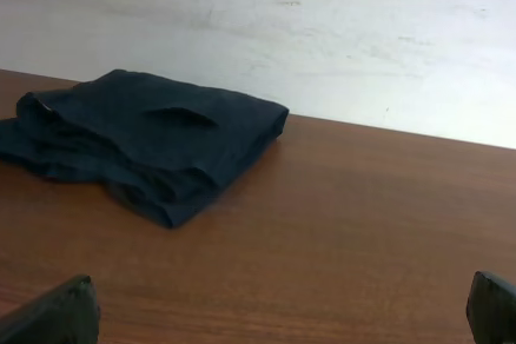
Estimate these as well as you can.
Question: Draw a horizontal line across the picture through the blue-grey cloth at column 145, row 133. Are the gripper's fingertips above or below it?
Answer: below

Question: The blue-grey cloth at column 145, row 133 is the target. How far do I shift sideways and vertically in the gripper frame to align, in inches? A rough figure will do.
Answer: 6 inches left, 4 inches down

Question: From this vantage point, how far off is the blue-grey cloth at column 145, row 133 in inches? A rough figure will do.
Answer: around 17 inches

